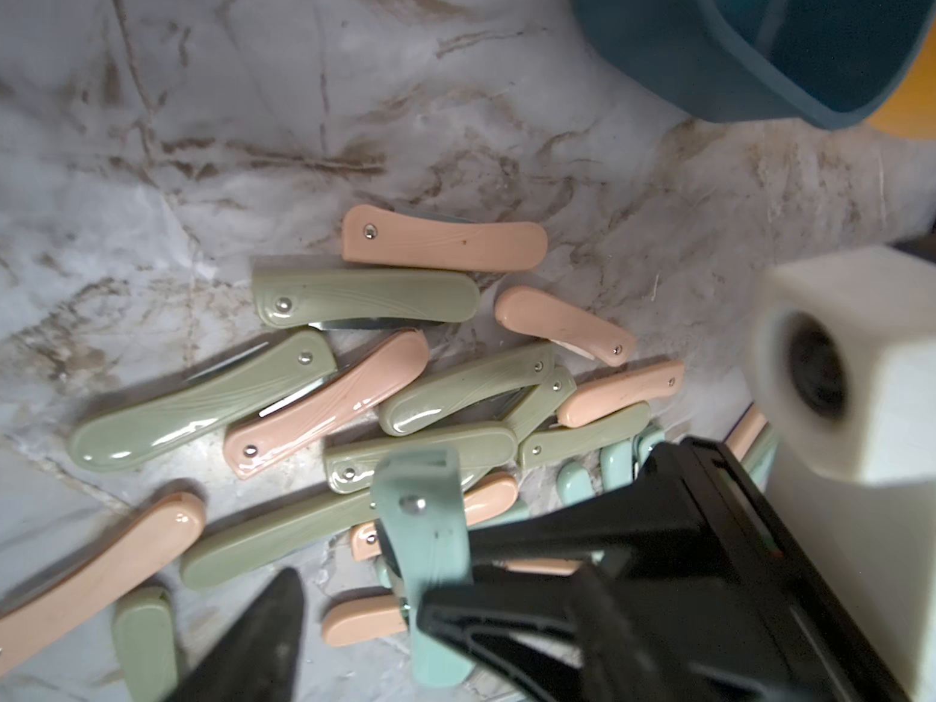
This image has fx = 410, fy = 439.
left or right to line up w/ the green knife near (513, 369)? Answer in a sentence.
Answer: The green knife near (513, 369) lies to the gripper's right.
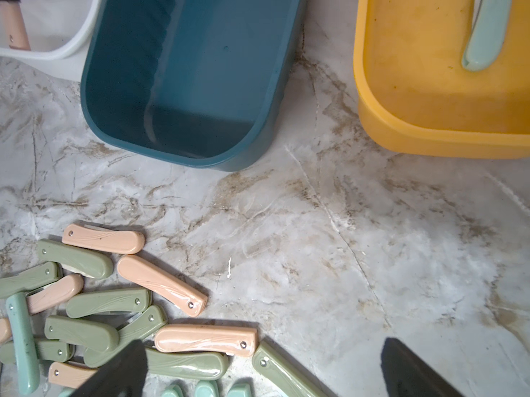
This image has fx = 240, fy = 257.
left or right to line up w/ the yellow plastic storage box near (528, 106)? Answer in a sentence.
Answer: The yellow plastic storage box near (528, 106) lies to the gripper's right.
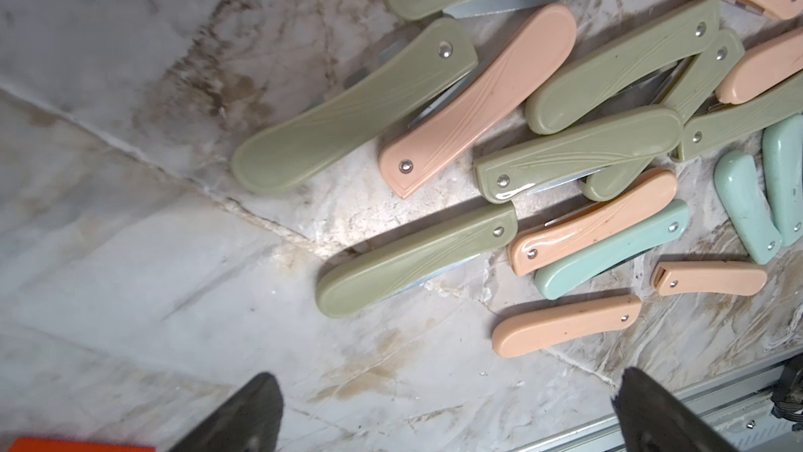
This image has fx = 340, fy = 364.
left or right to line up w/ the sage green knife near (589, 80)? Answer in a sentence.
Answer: The sage green knife near (589, 80) lies to the gripper's right.
